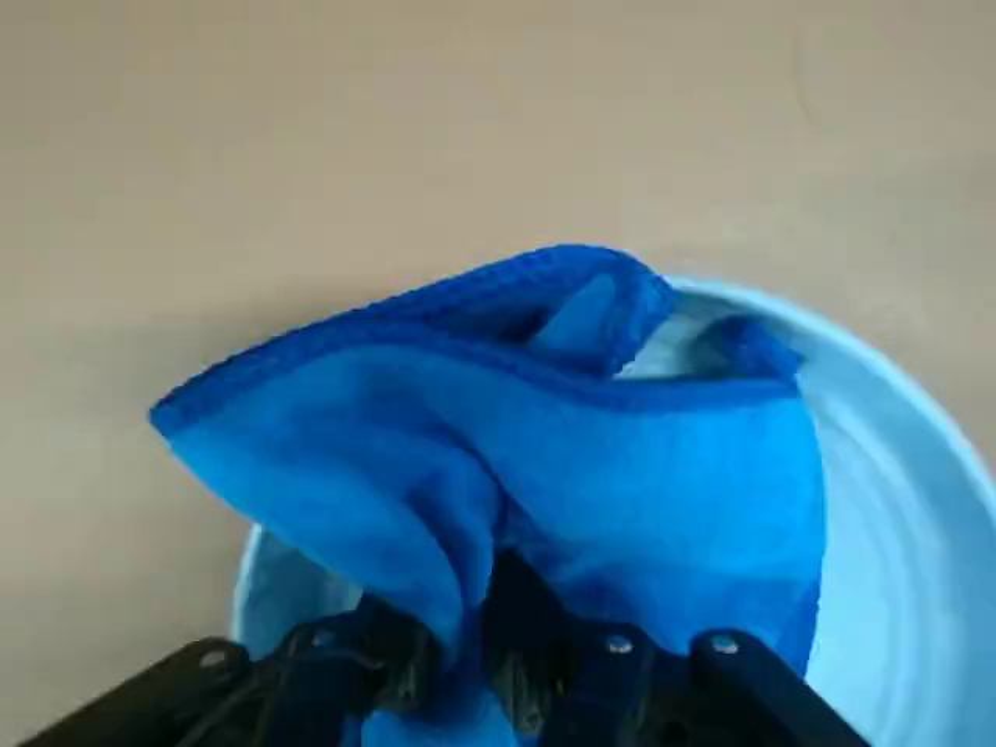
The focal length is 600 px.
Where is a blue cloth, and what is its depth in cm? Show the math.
Position in the image: (444, 424)
Edge pixels: (303, 552), (811, 425)
Size in the image = sqrt((811 - 303)^2 + (552 - 425)^2) = 524 px
Real size: about 12.2 cm
Depth = focal length * real size / size in the image = 600 * 12.2 / 524 = 14.0 cm
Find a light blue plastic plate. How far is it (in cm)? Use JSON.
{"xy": [904, 654], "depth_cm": 16.0}
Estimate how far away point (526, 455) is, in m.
0.137
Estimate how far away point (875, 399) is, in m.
0.145
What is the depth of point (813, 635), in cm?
15.5
